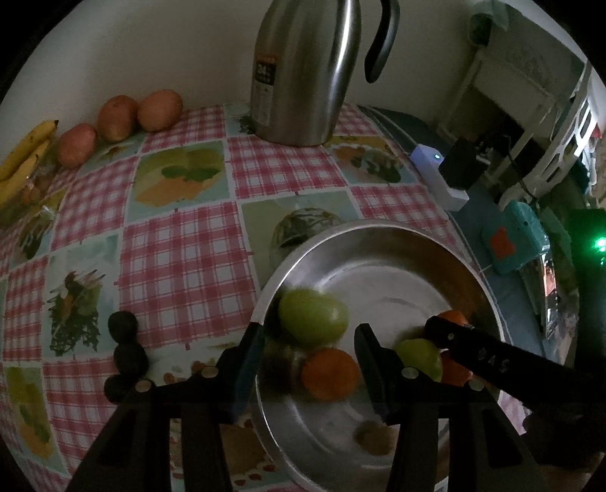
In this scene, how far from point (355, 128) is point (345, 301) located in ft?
0.99

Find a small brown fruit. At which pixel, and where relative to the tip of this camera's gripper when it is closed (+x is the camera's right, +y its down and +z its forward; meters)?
(373, 437), offset (0.046, 0.083, -0.007)

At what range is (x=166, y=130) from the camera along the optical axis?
260mm

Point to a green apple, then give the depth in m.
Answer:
(313, 316), 0.131 m

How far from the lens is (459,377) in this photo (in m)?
0.14

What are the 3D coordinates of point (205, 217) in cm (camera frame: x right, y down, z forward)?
(-9.5, -4.5, 20.0)

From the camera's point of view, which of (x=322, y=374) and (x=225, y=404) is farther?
(x=322, y=374)

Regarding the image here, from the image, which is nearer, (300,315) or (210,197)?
(300,315)

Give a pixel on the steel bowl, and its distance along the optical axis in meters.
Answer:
[378,231], 0.191 meters

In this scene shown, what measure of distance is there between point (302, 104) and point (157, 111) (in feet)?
0.70

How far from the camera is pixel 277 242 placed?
0.20 metres

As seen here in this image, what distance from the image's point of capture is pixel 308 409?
0.14 meters

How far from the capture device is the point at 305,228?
21.5 cm

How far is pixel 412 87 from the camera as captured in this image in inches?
14.63

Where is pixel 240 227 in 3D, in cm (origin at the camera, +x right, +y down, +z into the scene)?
(-6.0, -3.5, 20.2)

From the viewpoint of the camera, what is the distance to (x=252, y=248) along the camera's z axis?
0.19 m

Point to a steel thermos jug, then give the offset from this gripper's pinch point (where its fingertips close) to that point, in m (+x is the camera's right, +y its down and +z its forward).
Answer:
(303, 72), offset (-0.004, -0.248, 0.059)

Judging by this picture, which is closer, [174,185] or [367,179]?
[174,185]

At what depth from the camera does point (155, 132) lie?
10.05 inches

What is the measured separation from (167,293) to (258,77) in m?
0.26

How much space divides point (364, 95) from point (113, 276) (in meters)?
0.52
